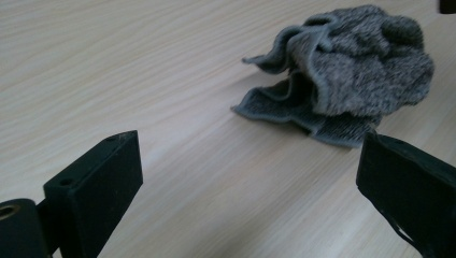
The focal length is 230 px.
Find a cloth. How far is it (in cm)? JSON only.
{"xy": [345, 70], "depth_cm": 15.5}
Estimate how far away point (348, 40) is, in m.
0.158
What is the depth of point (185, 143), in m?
0.171
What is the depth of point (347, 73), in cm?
15.5
